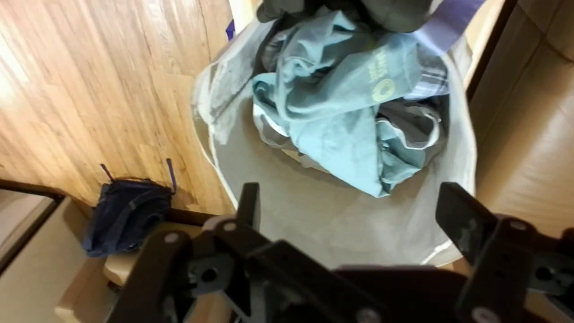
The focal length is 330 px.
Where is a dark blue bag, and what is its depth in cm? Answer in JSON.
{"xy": [128, 215], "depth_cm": 176.9}
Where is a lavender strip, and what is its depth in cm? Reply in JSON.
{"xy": [448, 26], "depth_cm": 27.0}
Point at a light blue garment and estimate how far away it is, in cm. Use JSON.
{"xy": [332, 130], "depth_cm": 40.0}
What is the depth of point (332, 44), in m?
0.308
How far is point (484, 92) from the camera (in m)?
0.967
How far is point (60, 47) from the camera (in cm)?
136.1
